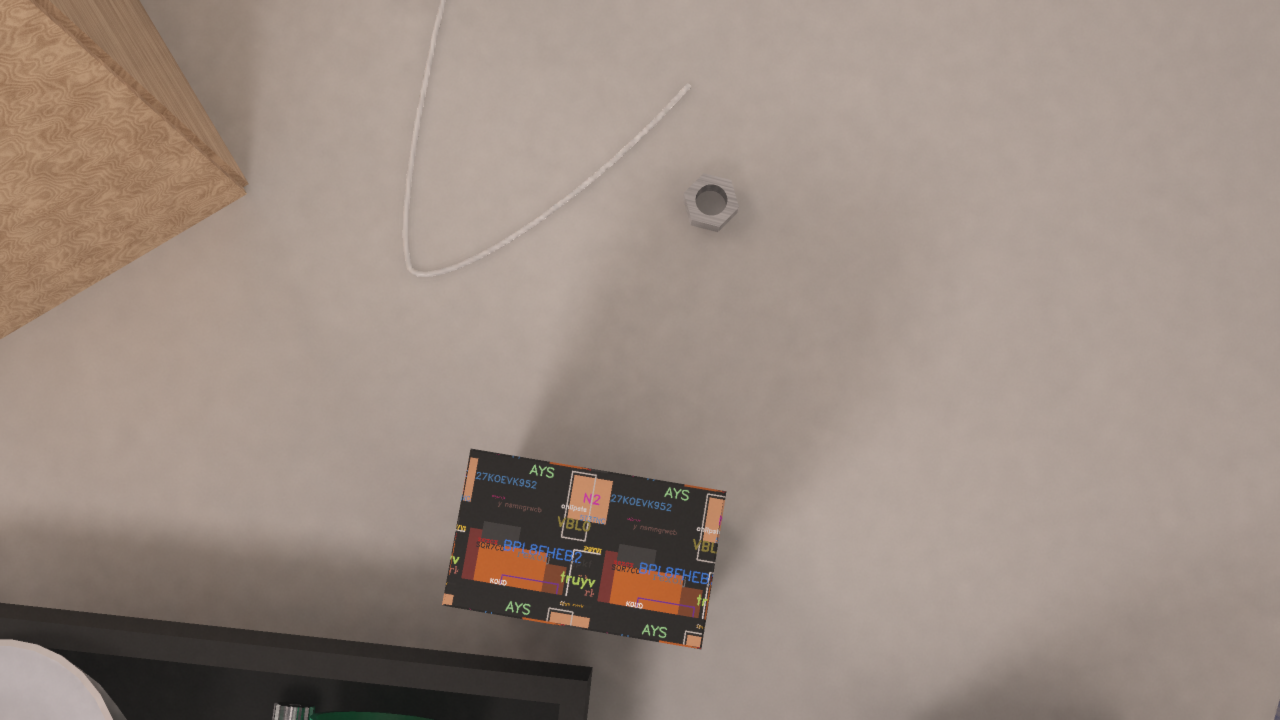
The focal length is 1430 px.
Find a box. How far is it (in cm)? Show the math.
Location: (585, 548)
Endpoints: (456, 527), (713, 570)
Apparent size = sqrt((713 - 456)^2 + (570 - 527)^2) = 261 px
Real size: about 10.2 cm
Distance from the camera = focal length * real size / apparent size = 1430 * 10.2 / 261 = 55.9 cm
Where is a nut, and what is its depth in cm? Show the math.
Location: (715, 186)
Endpoints: (683, 196), (737, 209)
Apparent size = sqrt((737 - 683)^2 + (209 - 196)^2) = 56 px
Real size: about 2.9 cm
Distance from the camera = focal length * real size / apparent size = 1430 * 2.9 / 56 = 74.1 cm
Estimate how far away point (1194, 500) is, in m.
0.737
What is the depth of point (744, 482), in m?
0.738
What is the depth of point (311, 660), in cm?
65.3
